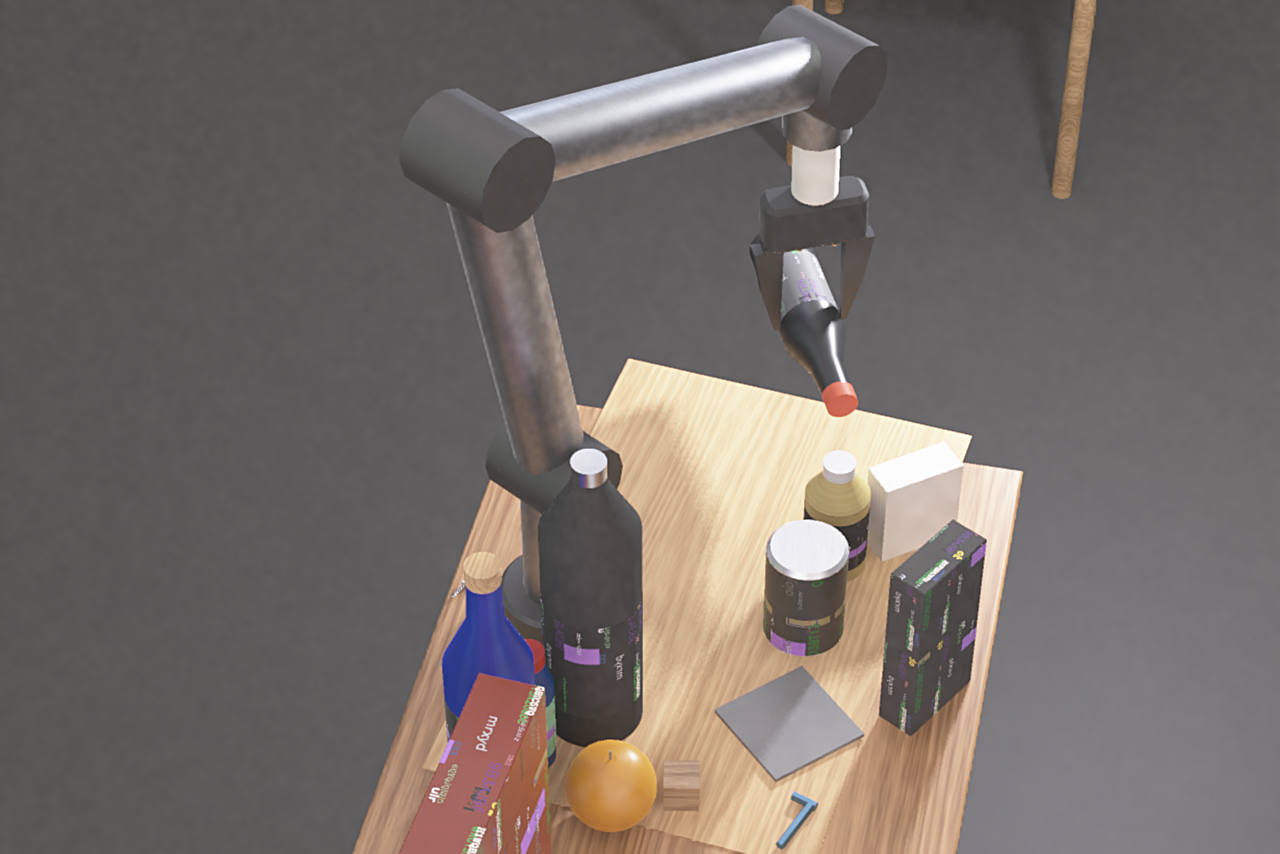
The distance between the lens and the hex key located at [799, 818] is 2.46 m.
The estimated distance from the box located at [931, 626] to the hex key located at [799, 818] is 0.20 m.
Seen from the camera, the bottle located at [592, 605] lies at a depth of 2.40 m.
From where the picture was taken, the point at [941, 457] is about 2.66 m away.
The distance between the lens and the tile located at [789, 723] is 2.54 m.
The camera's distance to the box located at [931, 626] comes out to 2.46 m.
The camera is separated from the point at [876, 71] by 2.52 m.
